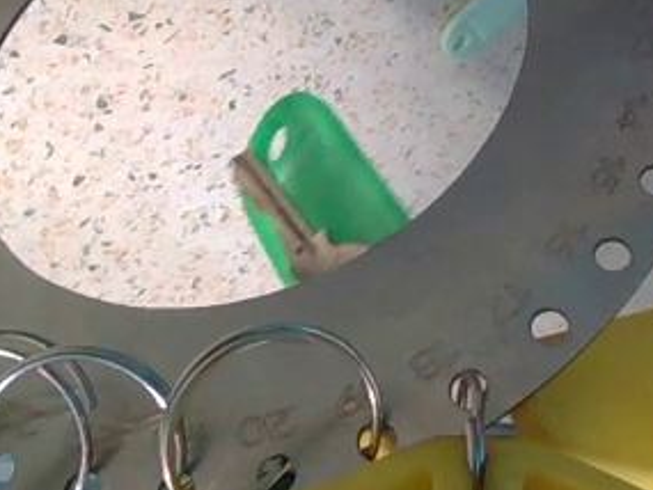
Need depth of the point at column 328, row 10 from the camera.
A: 252 millimeters
B: 173 millimeters
Answer: A
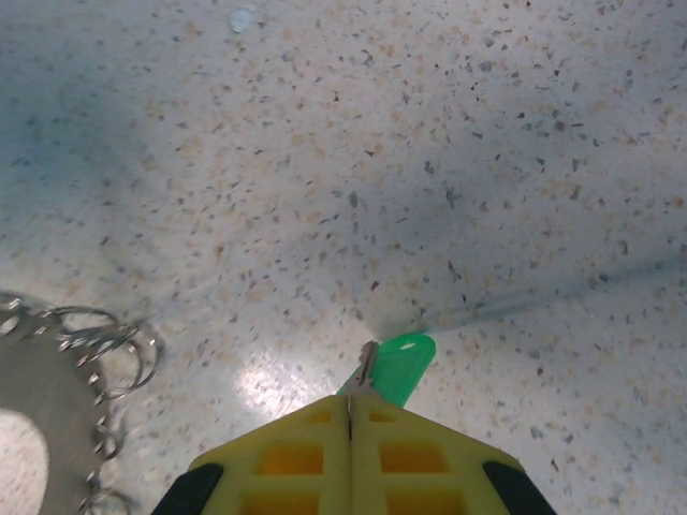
Need depth of the point at column 478, row 67 from the camera.
A: 184 millimeters
B: 130 millimeters
Answer: B
